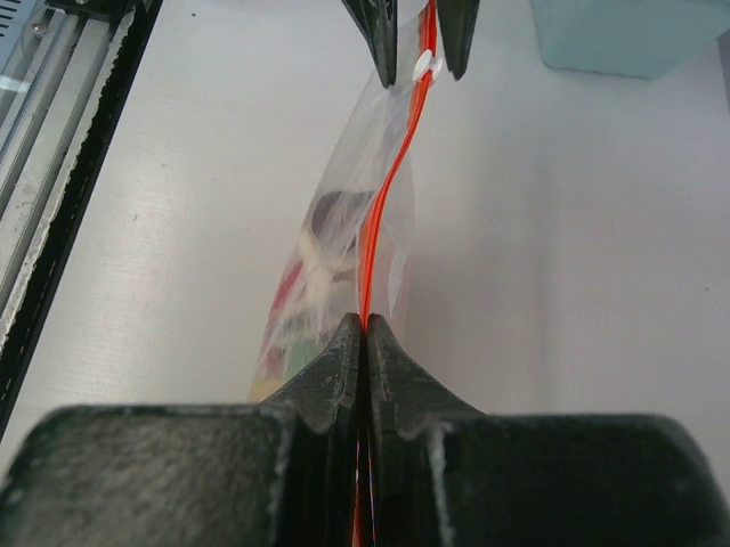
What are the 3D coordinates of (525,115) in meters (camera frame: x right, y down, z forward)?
(0.180, -0.181, 0.510)

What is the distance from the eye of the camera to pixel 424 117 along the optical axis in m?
0.485

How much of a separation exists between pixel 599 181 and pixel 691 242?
0.407 ft

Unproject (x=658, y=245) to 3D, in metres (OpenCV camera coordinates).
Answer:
(0.320, -0.030, 0.487)

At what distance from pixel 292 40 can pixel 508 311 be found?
37.0 cm

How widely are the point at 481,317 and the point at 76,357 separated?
352mm

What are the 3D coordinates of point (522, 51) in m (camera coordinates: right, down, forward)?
(0.189, -0.271, 0.540)

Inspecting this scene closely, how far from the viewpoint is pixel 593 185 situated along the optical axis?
49.7 cm

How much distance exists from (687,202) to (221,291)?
20.62 inches

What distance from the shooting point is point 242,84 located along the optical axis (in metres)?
0.459

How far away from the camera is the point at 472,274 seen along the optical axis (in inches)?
17.25

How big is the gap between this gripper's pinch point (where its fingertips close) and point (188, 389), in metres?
0.271

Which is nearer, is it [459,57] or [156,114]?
[459,57]

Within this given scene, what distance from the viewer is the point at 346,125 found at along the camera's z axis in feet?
1.486

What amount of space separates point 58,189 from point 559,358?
488mm

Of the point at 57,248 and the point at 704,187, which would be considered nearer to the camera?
the point at 57,248

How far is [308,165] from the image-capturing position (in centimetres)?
44.3

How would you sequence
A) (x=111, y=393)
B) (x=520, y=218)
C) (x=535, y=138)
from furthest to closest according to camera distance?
(x=535, y=138)
(x=520, y=218)
(x=111, y=393)

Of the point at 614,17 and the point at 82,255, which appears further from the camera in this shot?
the point at 614,17

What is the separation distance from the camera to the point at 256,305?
1.291 ft

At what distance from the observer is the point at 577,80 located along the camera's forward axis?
0.541m

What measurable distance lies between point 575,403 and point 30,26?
642mm

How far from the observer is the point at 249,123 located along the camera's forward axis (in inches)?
17.57

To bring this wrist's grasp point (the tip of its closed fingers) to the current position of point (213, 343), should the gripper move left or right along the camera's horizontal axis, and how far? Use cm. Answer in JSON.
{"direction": "left", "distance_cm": 13.0}

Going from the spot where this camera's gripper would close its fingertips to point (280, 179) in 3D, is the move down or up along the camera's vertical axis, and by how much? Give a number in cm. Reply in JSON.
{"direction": "up", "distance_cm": 10.8}

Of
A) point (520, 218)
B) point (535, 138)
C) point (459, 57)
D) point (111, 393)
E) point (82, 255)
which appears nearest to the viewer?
point (459, 57)

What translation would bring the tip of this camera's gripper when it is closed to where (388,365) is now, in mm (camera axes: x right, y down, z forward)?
(6, 4, -51)
